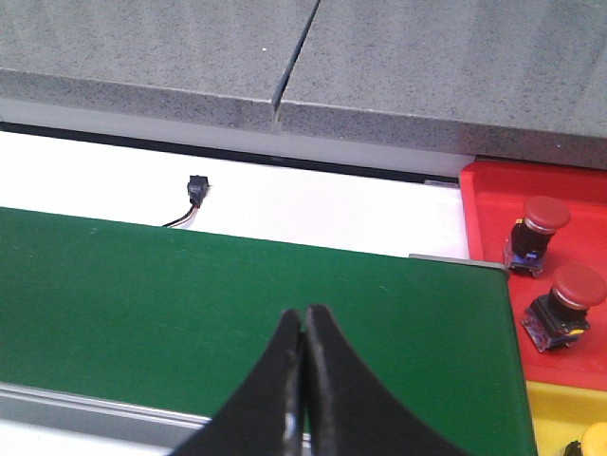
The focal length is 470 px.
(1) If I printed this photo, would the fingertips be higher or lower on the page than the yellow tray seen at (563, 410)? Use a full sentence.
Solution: The fingertips are higher in the photo.
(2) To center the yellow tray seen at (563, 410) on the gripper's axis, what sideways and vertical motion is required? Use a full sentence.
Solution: The in-plane displacement from the gripper axis to the yellow tray seen at (563, 410) amounts to 7.6 in right and 7.4 in down.
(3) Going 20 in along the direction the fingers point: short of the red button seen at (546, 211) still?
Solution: no
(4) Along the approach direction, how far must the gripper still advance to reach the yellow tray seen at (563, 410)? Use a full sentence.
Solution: The remaining forward travel before the fingers are even with the yellow tray seen at (563, 410) is 7.2 in.
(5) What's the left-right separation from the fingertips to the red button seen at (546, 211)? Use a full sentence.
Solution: The sideways correction needed to align the end effector with the red button seen at (546, 211) is 8.2 in right.
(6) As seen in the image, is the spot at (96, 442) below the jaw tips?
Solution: Yes.
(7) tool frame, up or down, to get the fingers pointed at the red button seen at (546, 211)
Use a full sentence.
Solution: In the tool frame, pointing straight at the red button seen at (546, 211) requires the gripper to move down.
